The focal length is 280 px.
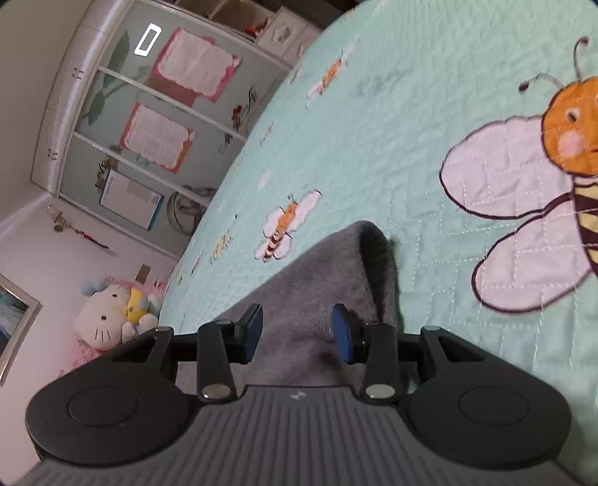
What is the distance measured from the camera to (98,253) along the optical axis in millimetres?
1990

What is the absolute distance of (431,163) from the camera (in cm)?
14.6

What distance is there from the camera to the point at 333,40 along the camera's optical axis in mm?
641

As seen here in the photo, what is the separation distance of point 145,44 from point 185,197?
143.0 cm

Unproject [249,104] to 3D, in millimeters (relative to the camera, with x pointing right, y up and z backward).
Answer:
(-404, 1104, -1968)

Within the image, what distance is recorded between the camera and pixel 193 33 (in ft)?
5.085

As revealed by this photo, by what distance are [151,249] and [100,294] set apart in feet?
3.700

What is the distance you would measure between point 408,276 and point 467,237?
36mm

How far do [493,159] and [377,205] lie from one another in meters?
0.086

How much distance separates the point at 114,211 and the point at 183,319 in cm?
220.9

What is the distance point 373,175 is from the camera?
200mm

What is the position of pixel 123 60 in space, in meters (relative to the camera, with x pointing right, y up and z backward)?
(-1.449, 1.507, -1.538)

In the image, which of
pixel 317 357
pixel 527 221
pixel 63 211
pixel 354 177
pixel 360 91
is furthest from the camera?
pixel 63 211

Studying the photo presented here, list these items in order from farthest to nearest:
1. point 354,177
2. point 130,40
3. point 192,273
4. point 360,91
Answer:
point 130,40, point 192,273, point 360,91, point 354,177

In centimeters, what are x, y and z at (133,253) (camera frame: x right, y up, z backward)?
(-158.3, -7.6, -228.8)

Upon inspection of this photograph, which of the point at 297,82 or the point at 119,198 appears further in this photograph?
the point at 119,198

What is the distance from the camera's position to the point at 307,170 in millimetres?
336

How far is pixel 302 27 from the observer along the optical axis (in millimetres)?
1646

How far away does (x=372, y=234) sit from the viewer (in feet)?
0.507

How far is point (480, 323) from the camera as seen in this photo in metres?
0.087

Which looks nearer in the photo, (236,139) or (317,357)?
(317,357)

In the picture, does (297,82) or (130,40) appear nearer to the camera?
(297,82)

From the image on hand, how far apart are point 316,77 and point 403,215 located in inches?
22.53
